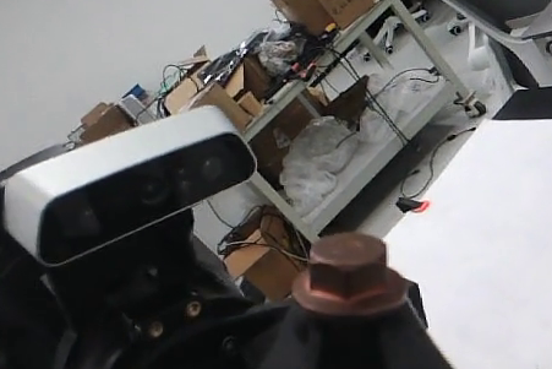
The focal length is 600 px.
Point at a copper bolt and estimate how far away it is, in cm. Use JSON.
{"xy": [346, 281], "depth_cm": 9.6}
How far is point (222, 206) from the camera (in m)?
2.343
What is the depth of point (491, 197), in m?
0.650
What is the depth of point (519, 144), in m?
0.698
